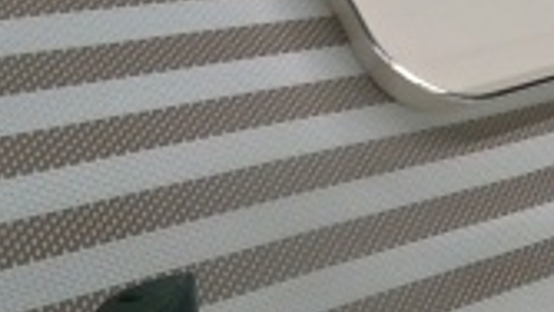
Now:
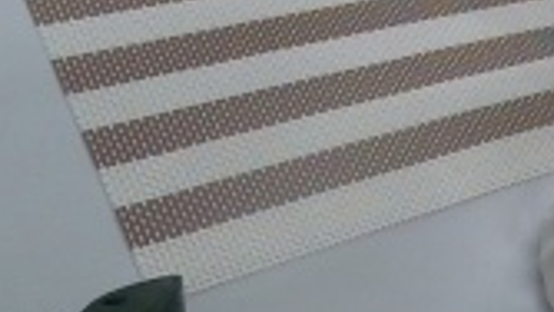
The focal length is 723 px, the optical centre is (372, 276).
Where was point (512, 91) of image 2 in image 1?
[400, 276]
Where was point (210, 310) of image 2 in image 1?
out of view
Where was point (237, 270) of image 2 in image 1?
out of view
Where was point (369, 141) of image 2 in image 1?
out of view
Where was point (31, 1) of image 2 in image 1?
out of view
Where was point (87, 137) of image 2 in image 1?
out of view
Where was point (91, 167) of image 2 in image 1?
out of view
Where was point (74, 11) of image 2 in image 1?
out of view
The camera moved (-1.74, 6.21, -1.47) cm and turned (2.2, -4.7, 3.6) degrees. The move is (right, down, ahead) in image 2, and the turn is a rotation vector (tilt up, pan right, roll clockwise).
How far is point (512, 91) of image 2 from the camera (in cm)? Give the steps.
Same point in image 1: (400, 276)
Lens distortion: small
Without the rotation = (400, 276) rotated by (-2.2, 4.7, -3.6) degrees = (461, 300)
Shift in y = 300 - 91 = 209 px
Pixels from centre = 300 - 276 = 24 px
Depth = (focal length * move down - pixels from centre * move ahead) / shift = (723 * 6.21 - 24 * (-1.47)) / 209 = (4489.83 - (-35.28)) / 209 = 4525.11 / 209 = 21.7 cm
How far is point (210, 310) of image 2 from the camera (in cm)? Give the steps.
Same point in image 1: out of view, so can't triangulate
Depth ~ 16.4 cm
